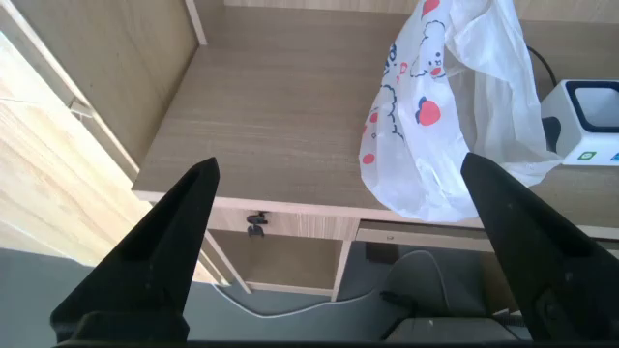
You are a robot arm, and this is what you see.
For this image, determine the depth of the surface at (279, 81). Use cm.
Roughly 56.4 cm.
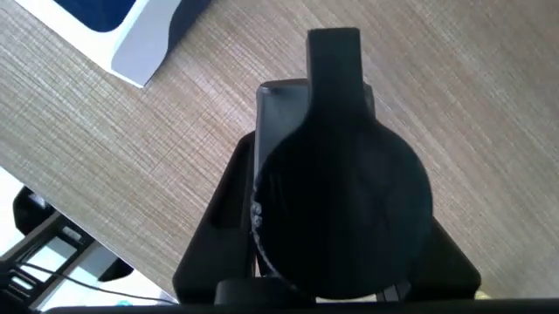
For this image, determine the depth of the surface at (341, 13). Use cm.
Roughly 18.2 cm.
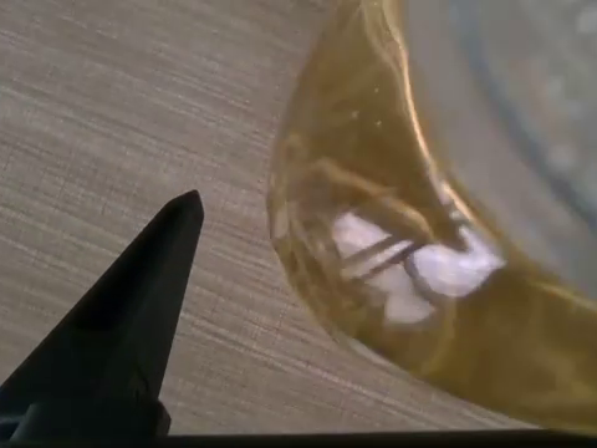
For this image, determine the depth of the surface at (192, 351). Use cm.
Roughly 19.5 cm.
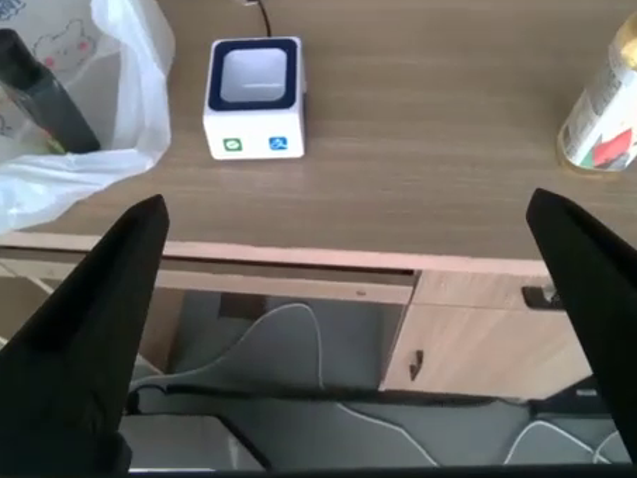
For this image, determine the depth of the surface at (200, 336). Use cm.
Roughly 111.8 cm.
